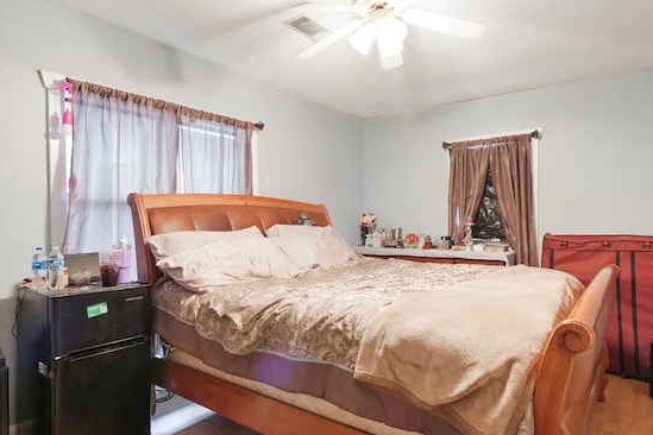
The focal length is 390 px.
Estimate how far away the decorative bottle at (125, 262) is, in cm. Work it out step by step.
Endpoints: (123, 235), (125, 283)
True size ≈ 27.2 cm
Apparent size = √((125 - 123)² + (283 - 235)²) = 48 px
Distance = focal length · true size / apparent size = 390 · 27.2 / 48 = 221.0 cm
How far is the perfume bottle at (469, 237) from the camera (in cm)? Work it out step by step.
Endpoints: (469, 221), (468, 250)
True size ≈ 30.2 cm
Apparent size = √((469 - 468)² + (250 - 221)²) = 29 px
Distance = focal length · true size / apparent size = 390 · 30.2 / 29 = 406.1 cm
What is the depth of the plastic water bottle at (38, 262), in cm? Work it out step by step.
Endpoints: (38, 246), (38, 278)
True size ≈ 17.3 cm
Apparent size = 278 - 246 = 32 px
Distance = focal length · true size / apparent size = 390 · 17.3 / 32 = 210.8 cm
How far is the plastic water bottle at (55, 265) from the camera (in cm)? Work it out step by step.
Endpoints: (56, 246), (56, 289)
True size ≈ 21.4 cm
Apparent size = 289 - 246 = 43 px
Distance = focal length · true size / apparent size = 390 · 21.4 / 43 = 194.1 cm
